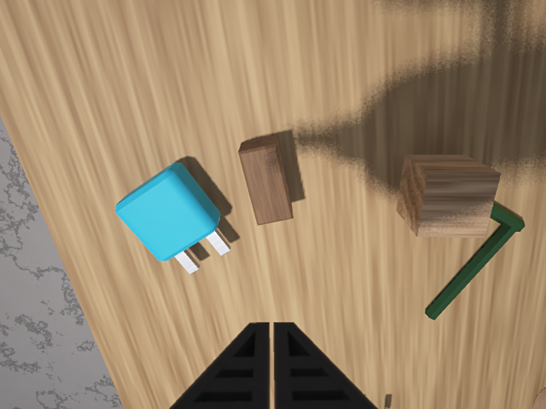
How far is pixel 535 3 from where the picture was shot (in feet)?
0.550

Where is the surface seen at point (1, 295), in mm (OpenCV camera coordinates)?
(-955, 319, 1279)

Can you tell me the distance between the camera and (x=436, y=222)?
17.4cm

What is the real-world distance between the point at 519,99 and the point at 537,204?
0.207ft

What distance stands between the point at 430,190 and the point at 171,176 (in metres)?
0.122

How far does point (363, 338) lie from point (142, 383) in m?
0.158

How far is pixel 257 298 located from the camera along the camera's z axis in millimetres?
230

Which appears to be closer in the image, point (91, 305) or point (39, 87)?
point (39, 87)

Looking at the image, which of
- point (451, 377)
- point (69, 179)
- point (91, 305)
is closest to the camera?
point (69, 179)

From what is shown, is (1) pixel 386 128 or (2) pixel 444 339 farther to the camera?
(2) pixel 444 339

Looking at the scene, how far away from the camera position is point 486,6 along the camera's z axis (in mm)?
168

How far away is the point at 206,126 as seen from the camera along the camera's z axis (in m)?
0.189

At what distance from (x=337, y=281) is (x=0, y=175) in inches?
49.27

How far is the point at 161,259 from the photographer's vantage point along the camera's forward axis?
0.193m

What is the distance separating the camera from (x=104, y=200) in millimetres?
204

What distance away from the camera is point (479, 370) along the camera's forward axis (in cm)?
25.3

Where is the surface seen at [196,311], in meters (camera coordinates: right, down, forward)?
(-0.049, 0.069, 0.234)
